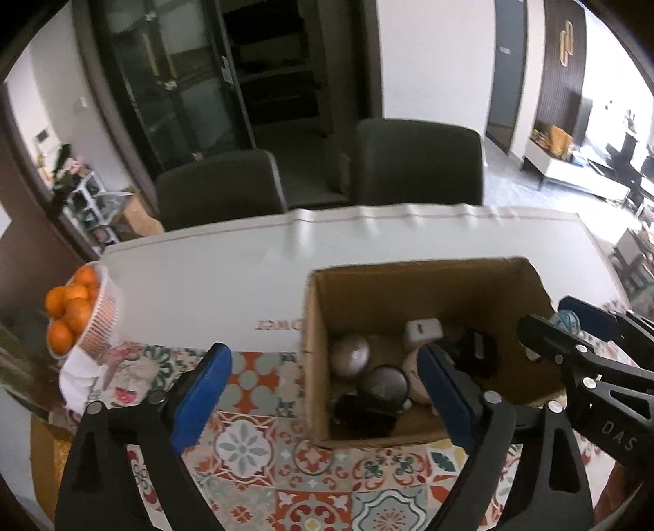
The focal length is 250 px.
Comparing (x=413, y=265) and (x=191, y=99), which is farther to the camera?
(x=191, y=99)

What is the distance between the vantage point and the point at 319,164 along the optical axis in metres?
2.04

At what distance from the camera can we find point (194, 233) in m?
0.53

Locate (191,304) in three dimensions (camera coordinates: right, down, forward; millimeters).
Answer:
(-240, 49, 409)

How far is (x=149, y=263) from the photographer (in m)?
0.49

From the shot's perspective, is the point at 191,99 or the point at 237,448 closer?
the point at 237,448

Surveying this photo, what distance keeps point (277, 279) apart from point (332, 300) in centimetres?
18.7

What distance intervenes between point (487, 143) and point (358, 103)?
86.22 inches

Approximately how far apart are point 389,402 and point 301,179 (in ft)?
6.38

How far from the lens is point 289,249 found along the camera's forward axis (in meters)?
0.46

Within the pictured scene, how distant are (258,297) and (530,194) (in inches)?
97.59

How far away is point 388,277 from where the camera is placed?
0.23 metres

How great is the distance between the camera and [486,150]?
83.37 inches

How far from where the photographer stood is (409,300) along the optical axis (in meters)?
0.26

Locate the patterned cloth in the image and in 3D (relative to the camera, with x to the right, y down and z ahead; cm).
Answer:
(262,441), at (-8.0, 21.2, 26.9)

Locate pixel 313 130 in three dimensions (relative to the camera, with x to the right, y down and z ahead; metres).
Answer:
(-0.127, -1.702, 2.558)

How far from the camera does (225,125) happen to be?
117.0 centimetres
